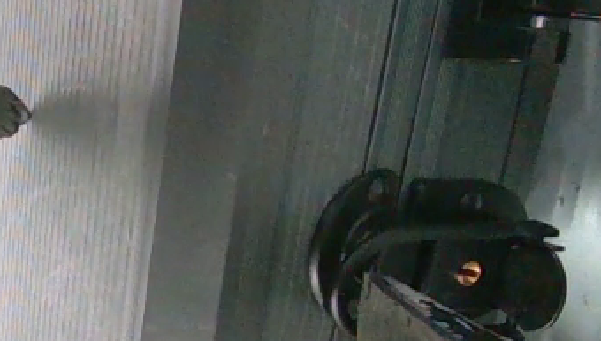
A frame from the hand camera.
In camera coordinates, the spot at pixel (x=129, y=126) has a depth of 15.7 centimeters.
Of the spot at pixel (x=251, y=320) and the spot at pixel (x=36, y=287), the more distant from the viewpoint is the spot at pixel (x=36, y=287).
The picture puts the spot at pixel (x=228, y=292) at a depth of 14.6 centimeters.
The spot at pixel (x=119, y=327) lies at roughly 16.1 centimeters from the camera.
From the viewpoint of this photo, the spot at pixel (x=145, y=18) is 15.1 centimeters away.
